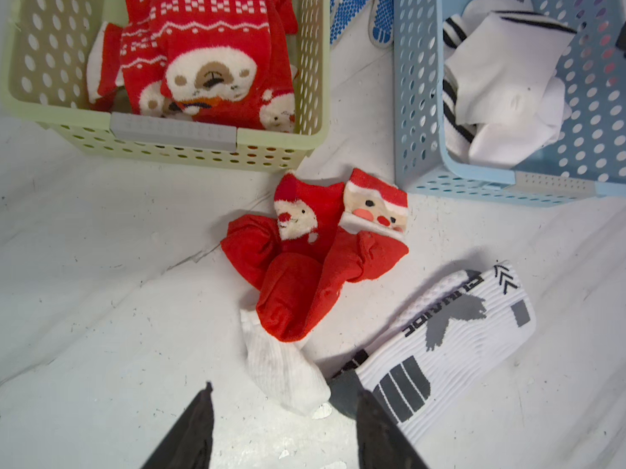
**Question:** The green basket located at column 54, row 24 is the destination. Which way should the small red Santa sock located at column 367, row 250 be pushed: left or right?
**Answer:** Left.

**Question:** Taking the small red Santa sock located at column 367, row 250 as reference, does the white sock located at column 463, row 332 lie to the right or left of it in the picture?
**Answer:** Right.

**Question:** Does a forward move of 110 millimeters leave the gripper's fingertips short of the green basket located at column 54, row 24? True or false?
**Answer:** True.

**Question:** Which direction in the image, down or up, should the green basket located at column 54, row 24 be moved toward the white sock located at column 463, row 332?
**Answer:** Down.

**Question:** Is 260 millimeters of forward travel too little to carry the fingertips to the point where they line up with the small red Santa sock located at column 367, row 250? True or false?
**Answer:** False.

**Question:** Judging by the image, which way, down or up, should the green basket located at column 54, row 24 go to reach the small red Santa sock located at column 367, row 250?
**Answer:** Down.

